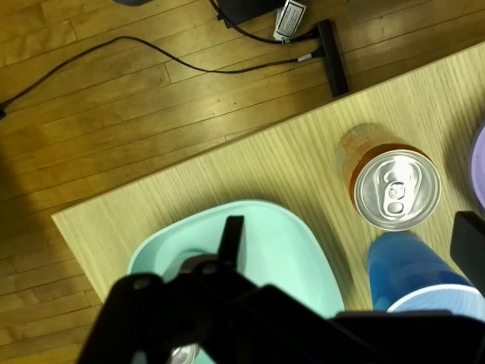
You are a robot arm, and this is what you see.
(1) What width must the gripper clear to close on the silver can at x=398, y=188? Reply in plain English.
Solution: I'd estimate 2.1 inches.
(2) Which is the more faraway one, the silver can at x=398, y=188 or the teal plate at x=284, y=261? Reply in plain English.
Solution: My answer is the teal plate.
